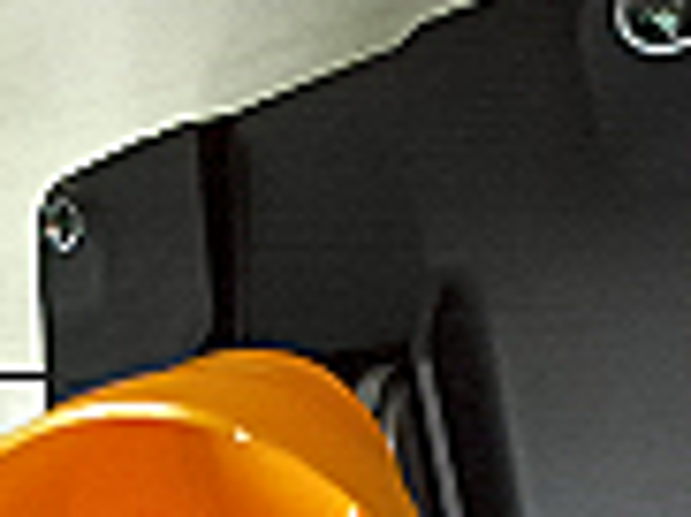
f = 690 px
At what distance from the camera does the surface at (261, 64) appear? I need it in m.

About 0.893 metres.

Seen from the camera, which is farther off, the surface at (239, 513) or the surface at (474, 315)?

The surface at (474, 315) sits farther back.

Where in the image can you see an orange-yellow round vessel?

(163, 505)

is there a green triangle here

nope

